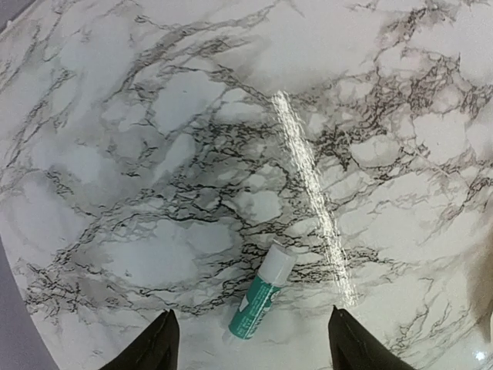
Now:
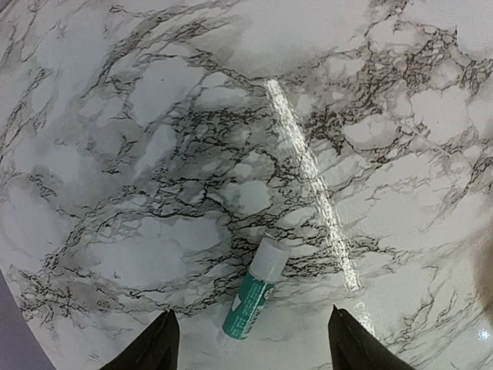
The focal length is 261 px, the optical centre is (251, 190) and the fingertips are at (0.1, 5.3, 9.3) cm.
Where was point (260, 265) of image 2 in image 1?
[269, 269]
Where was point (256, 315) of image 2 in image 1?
[261, 316]
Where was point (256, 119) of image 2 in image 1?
[271, 134]
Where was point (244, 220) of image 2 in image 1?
[255, 227]
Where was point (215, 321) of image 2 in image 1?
[221, 321]
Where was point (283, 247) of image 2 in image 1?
[290, 254]
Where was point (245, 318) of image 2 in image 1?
[251, 319]
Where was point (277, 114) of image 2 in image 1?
[291, 130]
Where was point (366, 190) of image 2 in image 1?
[368, 205]
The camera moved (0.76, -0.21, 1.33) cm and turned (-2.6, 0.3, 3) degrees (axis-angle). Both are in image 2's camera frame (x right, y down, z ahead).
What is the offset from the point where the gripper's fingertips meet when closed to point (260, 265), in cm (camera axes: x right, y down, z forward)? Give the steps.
In image 1: (269, 269)
Lens distortion: small
With the camera's turn undone = (269, 269) rotated by (2.6, -0.3, -3) degrees = (271, 255)
Disparity in x = 271 − 260 = 11 px
Pixels from centre = 271 − 251 = 20 px
Depth = (focal length × move right − pixels from centre × move ahead) / disparity = (261 × 0.76 − 20 × 1.33) / 11 = (198.36 − 26.6) / 11 = 171.76 / 11 = 15.6 cm
Right of the camera ≈ 0.6 cm
Down from the camera ≈ 4.6 cm
From the fingertips = (right, down, depth) − fingertips = (0.6, 4.6, 15.6) − (0.1, 5.3, 9.3) = (0.5, -0.7, 6.3) cm
Would the fingertips close on that exact spot? no
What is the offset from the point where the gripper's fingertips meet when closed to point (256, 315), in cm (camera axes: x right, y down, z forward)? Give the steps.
In image 1: (261, 316)
Lens distortion: noticeable, but triangulation still works here
With the camera's turn undone = (261, 316) rotated by (2.6, -0.3, -3) degrees = (266, 301)
Disparity in y = 301 − 315 = -14 px
Pixels from centre = 301 − 190 = 111 px
Depth = (focal length × move down − pixels from centre × move ahead) / disparity = (261 × (-0.21) − 111 × 1.33) / (-14) = (-54.81 − 147.63) / (-14) = -202.44 / (-14) = 14.5 cm
Right of the camera ≈ 0.3 cm
Down from the camera ≈ 7.5 cm
From the fingertips = (right, down, depth) − fingertips = (0.3, 7.5, 14.5) − (0.1, 5.3, 9.3) = (0.2, 2.2, 5.2) cm
Would the fingertips close on that exact spot? no
